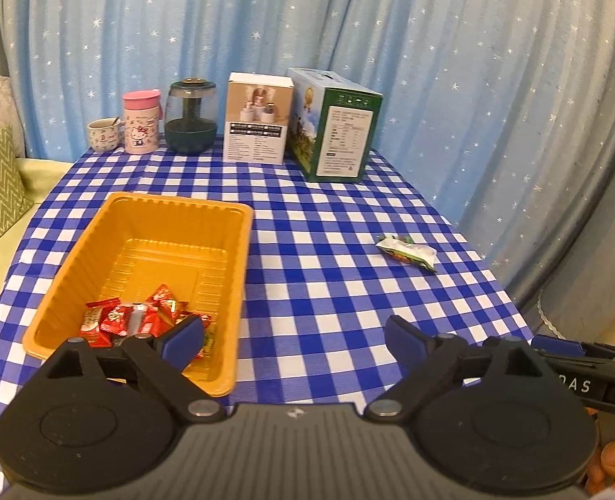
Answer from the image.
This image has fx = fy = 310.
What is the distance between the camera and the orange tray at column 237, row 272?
~33.2 cm.

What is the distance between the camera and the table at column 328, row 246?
~49.4 cm.

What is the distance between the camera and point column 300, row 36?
~66.6 cm.

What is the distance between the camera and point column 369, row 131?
~59.8 cm.

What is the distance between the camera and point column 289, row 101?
~59.1 cm.

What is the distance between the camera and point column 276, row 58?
~70.5 cm.

